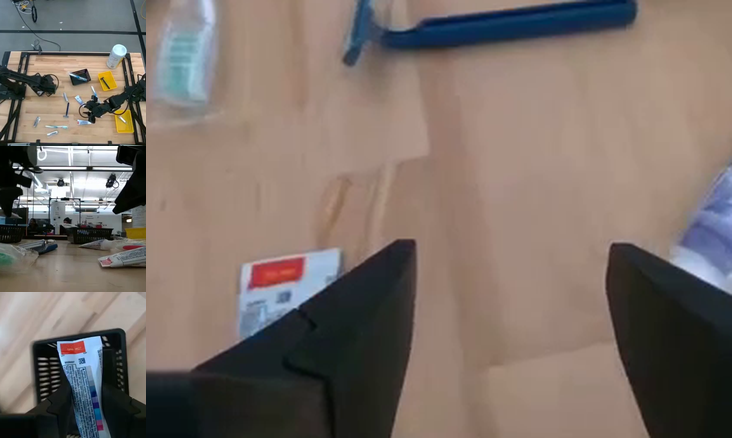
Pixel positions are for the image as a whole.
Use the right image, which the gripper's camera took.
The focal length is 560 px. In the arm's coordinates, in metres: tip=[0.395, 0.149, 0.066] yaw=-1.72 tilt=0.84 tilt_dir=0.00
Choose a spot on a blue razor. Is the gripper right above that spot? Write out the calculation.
Blue razor: at (493, 21)
Going straight down, the gripper lands at: (545, 332)
Error right in the picture: about -0.013 m
Error up in the picture: about 0.117 m
Picture right, in the arm's axes = (cos(yaw), sin(yaw)) = (cos(-1.72), sin(-1.72)) = (-0.149, -0.989)
Picture up, in the arm's axes = (-sin(yaw), cos(yaw)) = (0.989, -0.149)
Move = error right * picture right + error up * picture up = -0.013 * (-0.149, -0.989) + 0.117 * (0.989, -0.149) = (0.118, -0.005) m
Goal = tip + move = (0.395, 0.149) + (0.118, -0.005) = (0.513, 0.144) m
Length of the move = sqrt(0.118^2 + (-0.005)^2) = 0.118 m
Lined up (within 0.02 m)? 0.118 >= 0.02, so no
